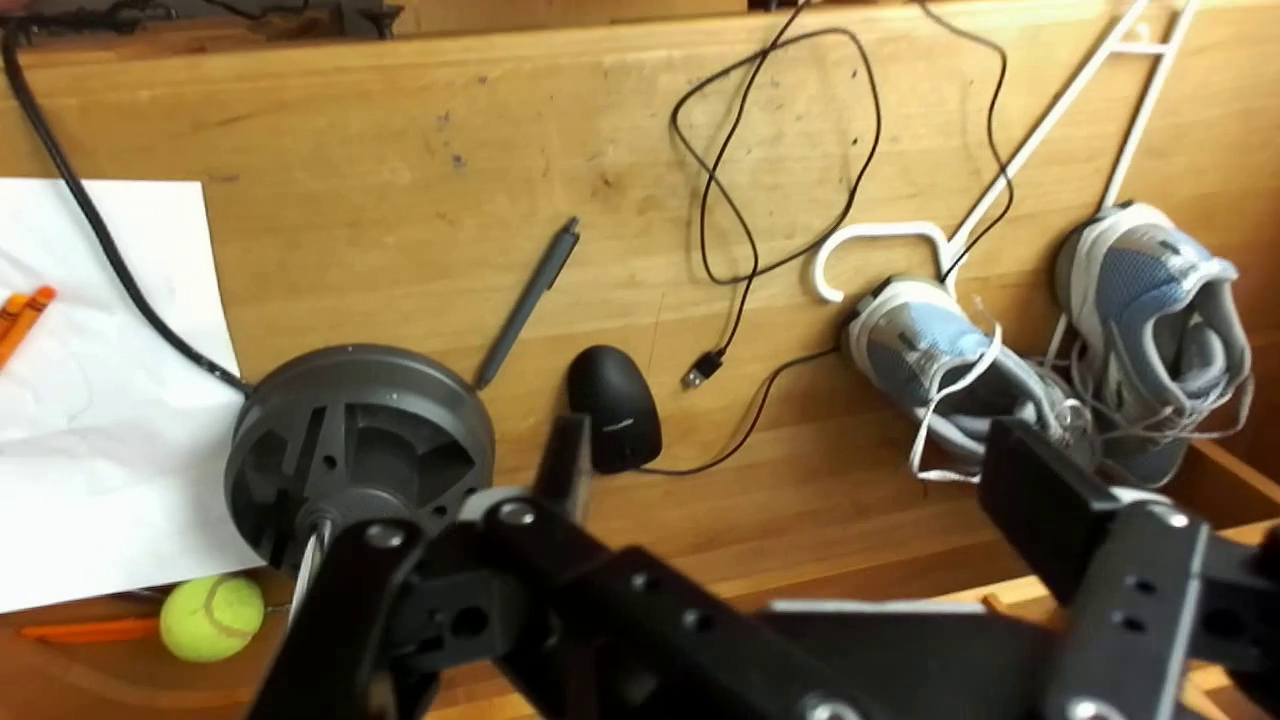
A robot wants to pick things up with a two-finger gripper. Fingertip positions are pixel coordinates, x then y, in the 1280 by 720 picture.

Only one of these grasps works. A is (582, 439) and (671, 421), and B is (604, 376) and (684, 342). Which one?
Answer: A

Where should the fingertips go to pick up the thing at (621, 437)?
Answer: [[579, 424], [663, 388]]

